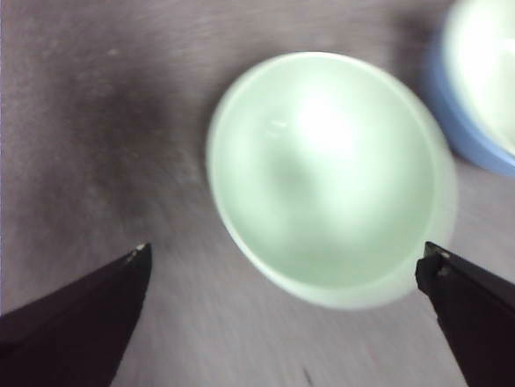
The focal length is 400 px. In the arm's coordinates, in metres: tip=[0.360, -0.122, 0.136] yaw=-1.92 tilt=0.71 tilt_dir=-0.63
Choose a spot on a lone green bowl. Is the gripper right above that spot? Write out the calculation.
Lone green bowl: pixel (330, 177)
Spot straight below the gripper: (242, 281)
Gap right in the picture ≈ 0.055 m
Gap up in the picture ≈ 0.067 m
Picture right, in the arm's axes = (cos(yaw), sin(yaw)) = (cos(-1.92), sin(-1.92)) = (-0.342, -0.940)
Picture up, in the arm's axes = (-sin(yaw), cos(yaw)) = (0.940, -0.342)
Move = gap right * picture right + gap up * picture up = 0.055 * (-0.342, -0.940) + 0.067 * (0.940, -0.342) = (0.044, -0.075) m
New position = tip + move = (0.360, -0.122) + (0.044, -0.075) = (0.404, -0.197) m
Distance to move = sqrt(0.044^2 + (-0.075)^2) = 0.087 m
Lined up (within 0.02 m)? 0.087 >= 0.02, so no
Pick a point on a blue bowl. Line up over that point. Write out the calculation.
Blue bowl: pixel (457, 133)
Spot straight below the gripper: (242, 281)
Gap right in the picture ≈ 0.140 m
Gap up in the picture ≈ 0.096 m
Picture right, in the arm's axes = (cos(yaw), sin(yaw)) = (cos(-1.92), sin(-1.92)) = (-0.342, -0.940)
Picture up, in the arm's axes = (-sin(yaw), cos(yaw)) = (0.940, -0.342)
Move = gap right * picture right + gap up * picture up = 0.140 * (-0.342, -0.940) + 0.096 * (0.940, -0.342) = (0.042, -0.164) m
New position = tip + move = (0.360, -0.122) + (0.042, -0.164) = (0.402, -0.286) m
Distance to move = sqrt(0.042^2 + (-0.164)^2) = 0.169 m
Lined up before moving (within 0.02 m)? 0.169 >= 0.02, so no
